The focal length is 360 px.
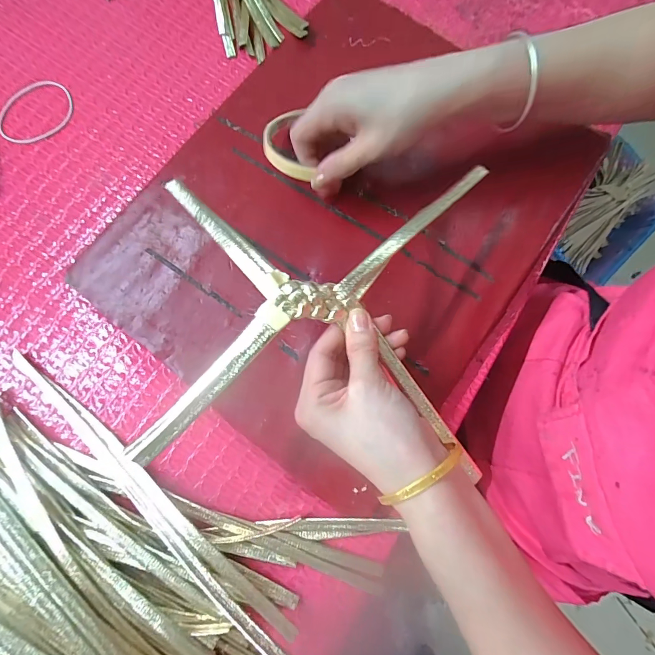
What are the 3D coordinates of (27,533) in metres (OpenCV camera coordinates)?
(-0.204, 0.140, 0.247)

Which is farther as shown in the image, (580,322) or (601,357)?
(580,322)

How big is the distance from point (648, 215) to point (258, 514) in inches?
47.53

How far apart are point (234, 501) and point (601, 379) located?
267 mm

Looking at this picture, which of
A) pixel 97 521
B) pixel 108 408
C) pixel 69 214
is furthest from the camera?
pixel 69 214

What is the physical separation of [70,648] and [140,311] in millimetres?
221

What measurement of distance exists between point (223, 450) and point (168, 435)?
108mm

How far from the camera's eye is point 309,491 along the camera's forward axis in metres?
0.282

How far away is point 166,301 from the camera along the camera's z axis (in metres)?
0.293

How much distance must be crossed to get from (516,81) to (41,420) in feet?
1.401

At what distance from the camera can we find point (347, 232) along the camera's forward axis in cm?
31.0

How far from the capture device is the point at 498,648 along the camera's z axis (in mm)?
176

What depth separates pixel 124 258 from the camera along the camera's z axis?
11.81 inches

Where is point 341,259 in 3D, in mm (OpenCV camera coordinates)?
(12, -57, 304)

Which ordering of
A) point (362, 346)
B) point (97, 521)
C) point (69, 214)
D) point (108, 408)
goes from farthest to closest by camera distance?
1. point (69, 214)
2. point (108, 408)
3. point (97, 521)
4. point (362, 346)

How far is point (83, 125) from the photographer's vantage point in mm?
350

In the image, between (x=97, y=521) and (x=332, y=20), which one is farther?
(x=332, y=20)

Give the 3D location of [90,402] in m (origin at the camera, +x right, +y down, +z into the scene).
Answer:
(-0.194, 0.061, 0.297)

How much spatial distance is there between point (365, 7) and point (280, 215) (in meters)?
0.227

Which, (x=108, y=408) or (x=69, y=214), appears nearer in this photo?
(x=108, y=408)

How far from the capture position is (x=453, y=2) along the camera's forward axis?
1.242 ft

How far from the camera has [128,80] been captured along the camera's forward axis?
0.360 metres

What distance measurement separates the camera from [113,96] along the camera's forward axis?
0.356m
